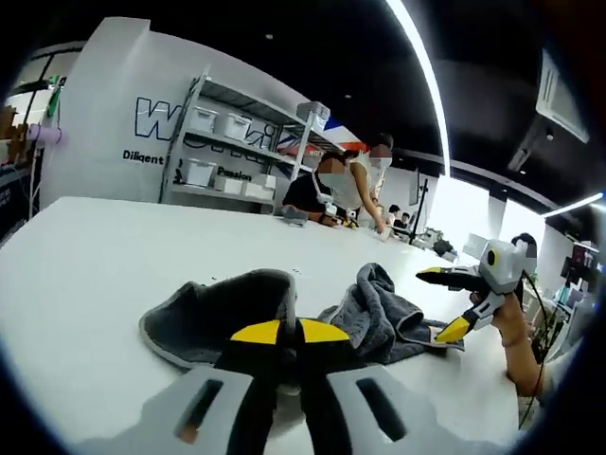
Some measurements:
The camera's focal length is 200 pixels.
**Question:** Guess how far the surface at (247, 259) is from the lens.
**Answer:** 17.8 in.

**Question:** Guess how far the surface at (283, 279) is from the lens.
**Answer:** 5.9 in.

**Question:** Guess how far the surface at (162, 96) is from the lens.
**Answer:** 65.2 in.

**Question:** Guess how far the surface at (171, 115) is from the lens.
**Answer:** 74.1 in.

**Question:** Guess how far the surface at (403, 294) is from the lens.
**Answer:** 18.8 in.

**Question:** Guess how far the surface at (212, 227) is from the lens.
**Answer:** 23.8 in.

